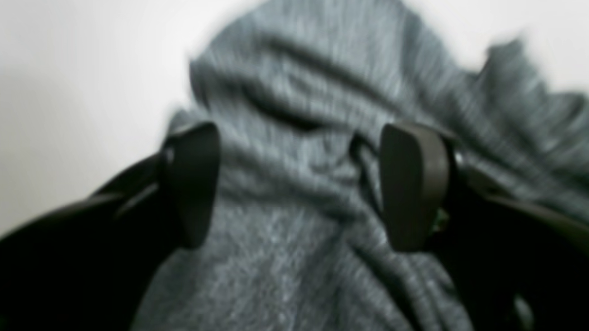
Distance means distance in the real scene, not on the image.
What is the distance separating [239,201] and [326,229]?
57 millimetres

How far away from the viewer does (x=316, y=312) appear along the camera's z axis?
18.4 centimetres

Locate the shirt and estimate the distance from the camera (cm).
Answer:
(331, 97), 20.0 cm

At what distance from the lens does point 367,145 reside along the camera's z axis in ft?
0.639

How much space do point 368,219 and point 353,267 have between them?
0.031 meters

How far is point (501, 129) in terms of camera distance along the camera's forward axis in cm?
19.9

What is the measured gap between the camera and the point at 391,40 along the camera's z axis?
209 mm

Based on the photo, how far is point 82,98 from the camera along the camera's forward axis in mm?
185

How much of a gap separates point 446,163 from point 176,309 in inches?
6.79

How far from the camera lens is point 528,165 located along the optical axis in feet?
0.641

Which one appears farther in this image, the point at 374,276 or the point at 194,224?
the point at 374,276

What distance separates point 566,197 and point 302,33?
0.671ft

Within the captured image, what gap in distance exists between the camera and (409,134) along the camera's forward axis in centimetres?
8.3

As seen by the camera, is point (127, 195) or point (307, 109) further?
point (307, 109)

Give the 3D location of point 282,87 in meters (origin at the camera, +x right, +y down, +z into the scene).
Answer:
(-0.008, -0.051, 0.198)

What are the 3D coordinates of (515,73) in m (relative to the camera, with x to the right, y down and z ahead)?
(0.153, -0.063, 0.203)

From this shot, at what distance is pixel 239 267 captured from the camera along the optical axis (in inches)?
7.15
